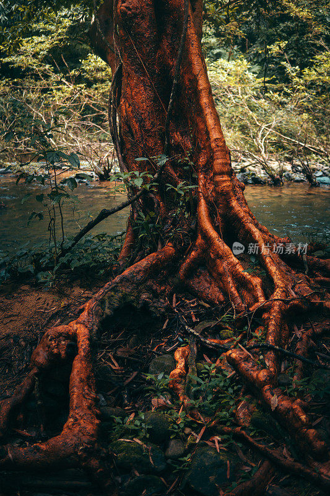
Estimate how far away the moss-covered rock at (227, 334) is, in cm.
292.4
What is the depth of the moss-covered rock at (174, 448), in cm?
208.8
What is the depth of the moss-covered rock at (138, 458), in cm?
202.5
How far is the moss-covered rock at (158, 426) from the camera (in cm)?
218.8
